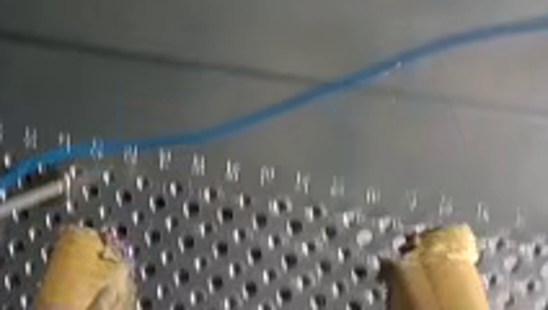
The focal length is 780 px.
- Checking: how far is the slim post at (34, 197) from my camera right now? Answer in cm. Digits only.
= 41.0
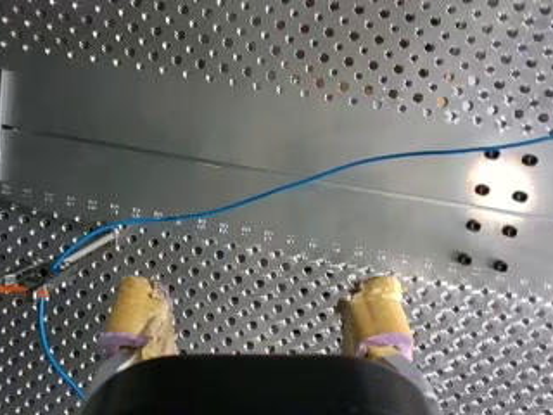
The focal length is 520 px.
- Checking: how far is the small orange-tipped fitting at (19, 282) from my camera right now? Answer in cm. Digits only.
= 31.5
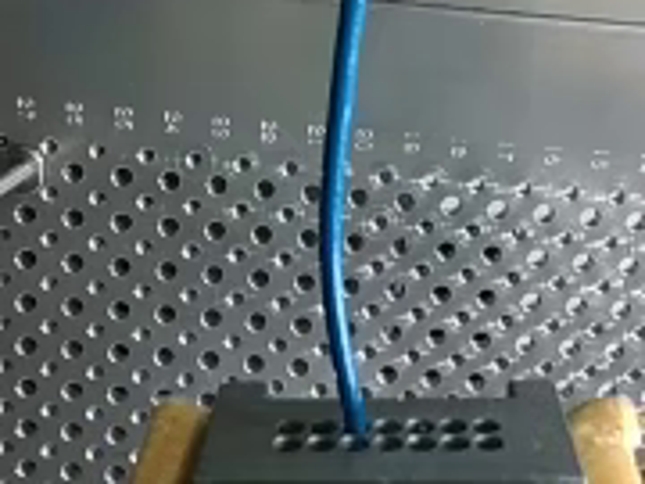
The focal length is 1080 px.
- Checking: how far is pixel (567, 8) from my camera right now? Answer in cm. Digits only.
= 43.3
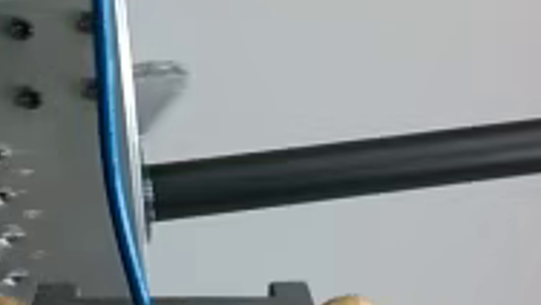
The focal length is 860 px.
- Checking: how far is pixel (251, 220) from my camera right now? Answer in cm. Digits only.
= 45.7
